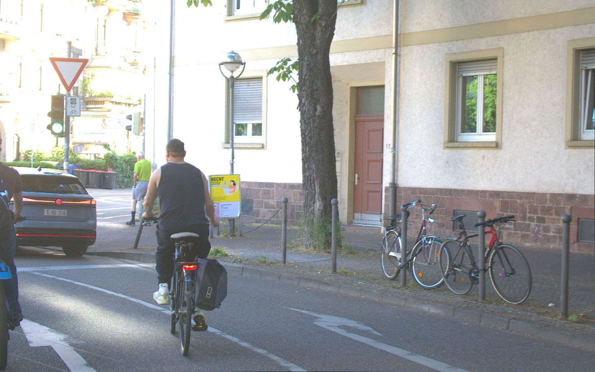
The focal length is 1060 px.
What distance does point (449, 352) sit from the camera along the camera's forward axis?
30.2 ft

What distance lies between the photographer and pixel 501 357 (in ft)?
29.6

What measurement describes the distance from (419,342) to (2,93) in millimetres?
56016

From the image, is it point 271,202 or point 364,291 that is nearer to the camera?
point 364,291

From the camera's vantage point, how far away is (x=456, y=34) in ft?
66.4

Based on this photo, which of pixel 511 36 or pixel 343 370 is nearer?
pixel 343 370

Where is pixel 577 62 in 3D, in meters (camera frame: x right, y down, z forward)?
(4.74, -2.00, 17.81)

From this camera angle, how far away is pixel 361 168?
2331cm

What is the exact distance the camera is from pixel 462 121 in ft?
66.5

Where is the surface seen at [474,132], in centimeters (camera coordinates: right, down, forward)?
(345, -95, 2051)

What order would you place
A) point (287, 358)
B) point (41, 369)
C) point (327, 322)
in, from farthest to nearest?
point (327, 322)
point (287, 358)
point (41, 369)

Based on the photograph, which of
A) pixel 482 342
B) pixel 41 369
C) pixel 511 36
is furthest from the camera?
pixel 511 36

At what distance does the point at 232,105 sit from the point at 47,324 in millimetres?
15431

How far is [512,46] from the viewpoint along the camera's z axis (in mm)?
19119

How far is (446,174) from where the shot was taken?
20.5 metres

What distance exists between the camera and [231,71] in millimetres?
25342

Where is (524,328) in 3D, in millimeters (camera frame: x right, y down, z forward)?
(2281, 1449, 10587)

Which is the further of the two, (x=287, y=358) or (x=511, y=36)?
(x=511, y=36)

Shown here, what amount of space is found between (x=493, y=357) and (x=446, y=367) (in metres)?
0.88

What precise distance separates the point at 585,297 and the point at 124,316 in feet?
17.5

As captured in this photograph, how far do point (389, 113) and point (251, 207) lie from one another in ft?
14.4

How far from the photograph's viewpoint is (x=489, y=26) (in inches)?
769

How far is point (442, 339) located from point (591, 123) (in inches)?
348
